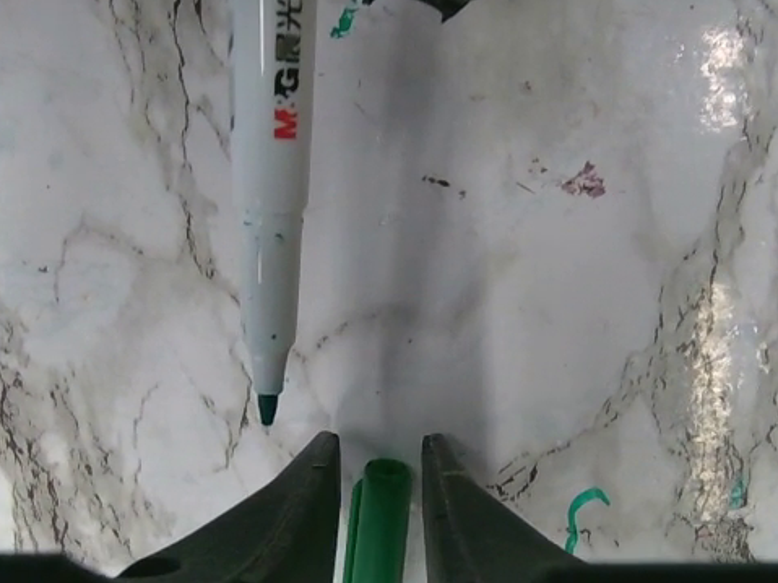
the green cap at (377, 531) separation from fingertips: 0.021 m
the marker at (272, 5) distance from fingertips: 0.100 m
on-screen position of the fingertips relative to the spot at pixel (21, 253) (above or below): below
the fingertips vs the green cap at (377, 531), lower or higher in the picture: higher
